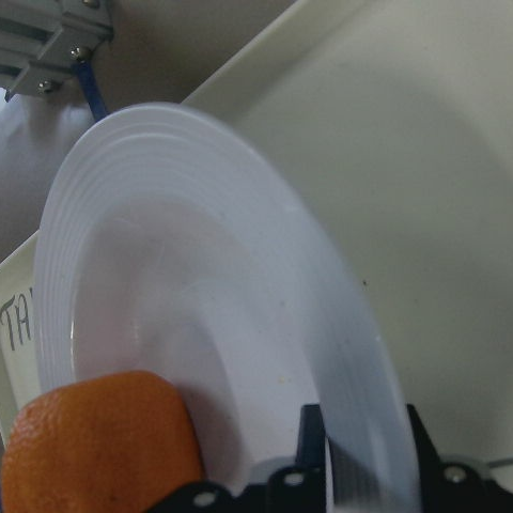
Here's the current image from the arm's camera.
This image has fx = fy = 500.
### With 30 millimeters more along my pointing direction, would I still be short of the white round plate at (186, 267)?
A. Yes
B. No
A

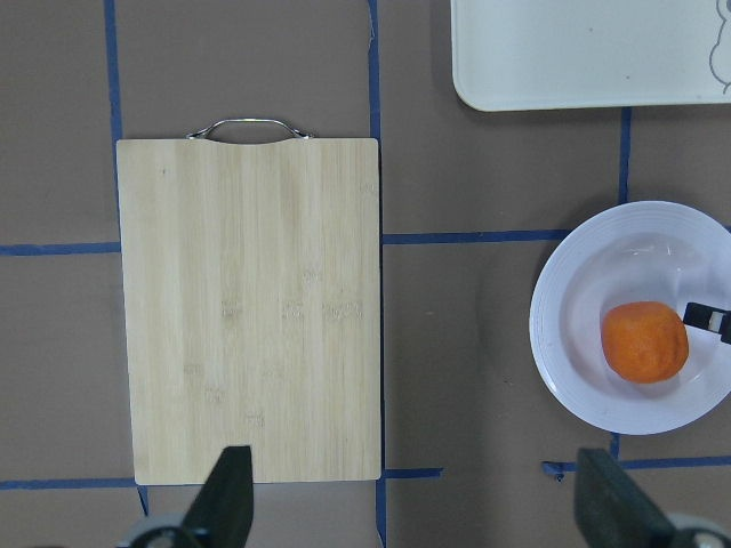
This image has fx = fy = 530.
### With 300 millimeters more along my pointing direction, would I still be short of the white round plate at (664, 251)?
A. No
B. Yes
B

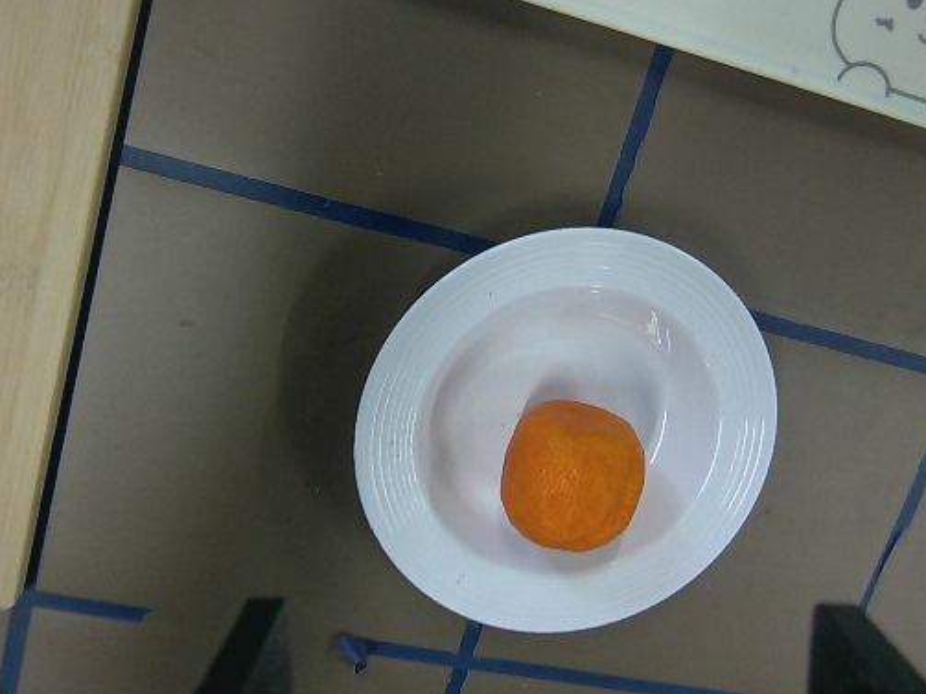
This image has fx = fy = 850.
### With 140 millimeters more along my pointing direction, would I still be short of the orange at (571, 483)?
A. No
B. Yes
B

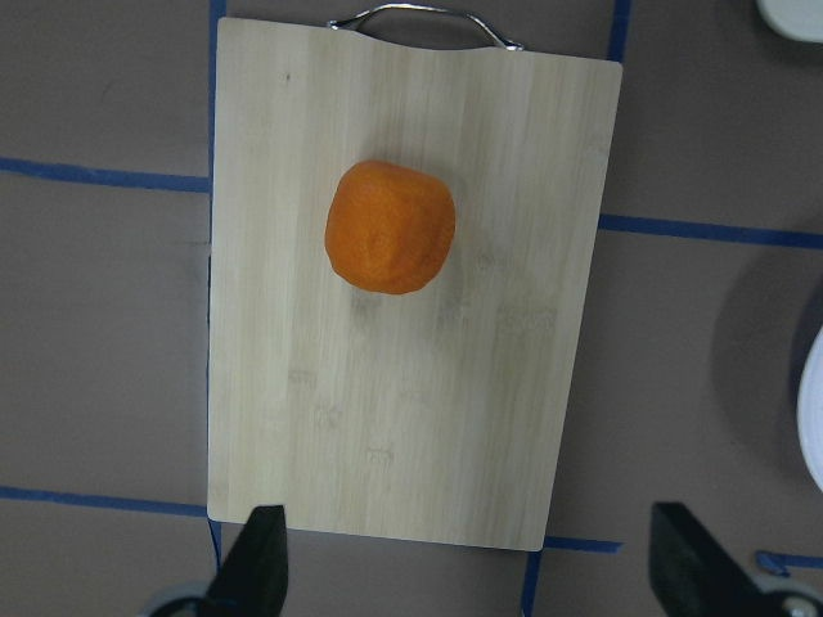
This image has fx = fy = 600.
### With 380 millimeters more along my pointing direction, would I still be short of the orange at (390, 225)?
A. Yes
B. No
B

